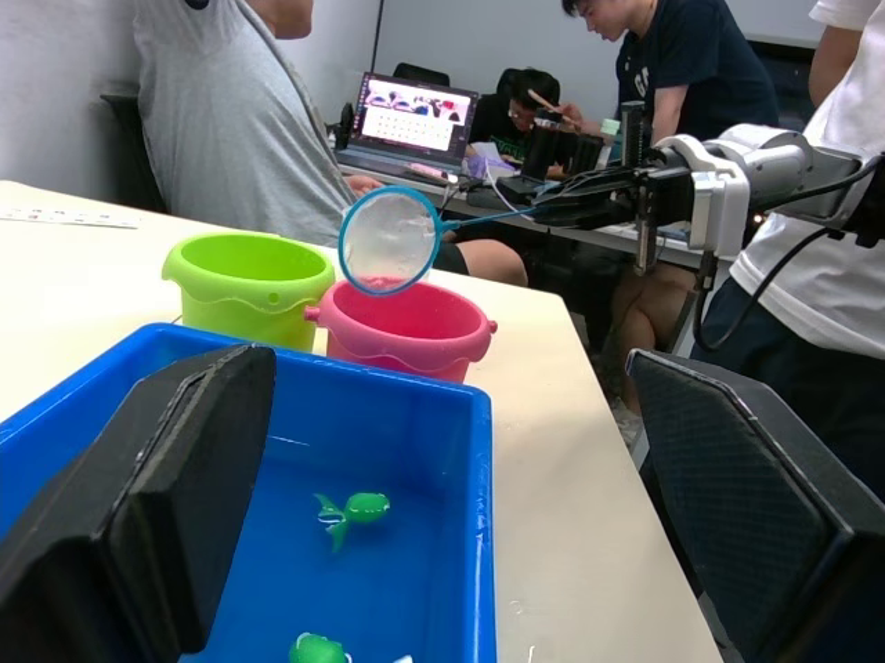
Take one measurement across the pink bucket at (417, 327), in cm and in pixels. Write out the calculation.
True size ≈ 11.9 cm
Opposite edges: (308, 307), (490, 342)
Size in the image = √((490 - 308)² + (342 - 307)²) = 185 px
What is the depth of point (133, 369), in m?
0.28
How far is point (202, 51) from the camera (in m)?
0.88
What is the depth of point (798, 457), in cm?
6.2
